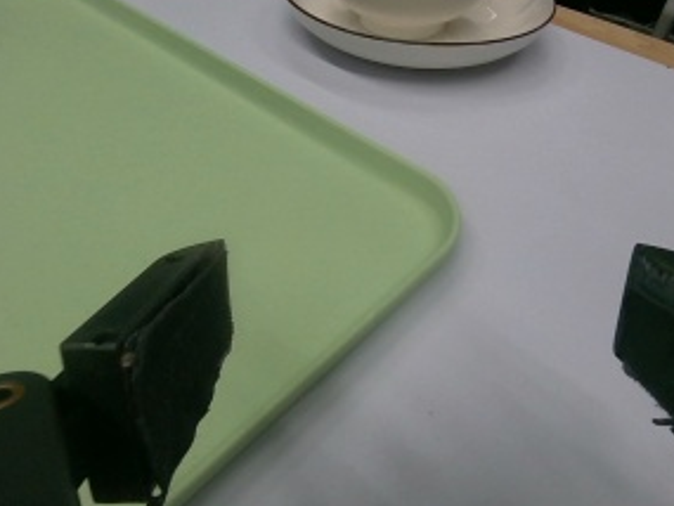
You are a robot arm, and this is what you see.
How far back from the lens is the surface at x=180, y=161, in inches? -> 9.7
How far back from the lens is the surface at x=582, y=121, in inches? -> 11.2
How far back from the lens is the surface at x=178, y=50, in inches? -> 12.1
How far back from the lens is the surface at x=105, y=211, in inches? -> 8.8
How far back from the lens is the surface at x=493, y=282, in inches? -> 8.0
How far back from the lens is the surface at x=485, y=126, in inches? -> 10.9
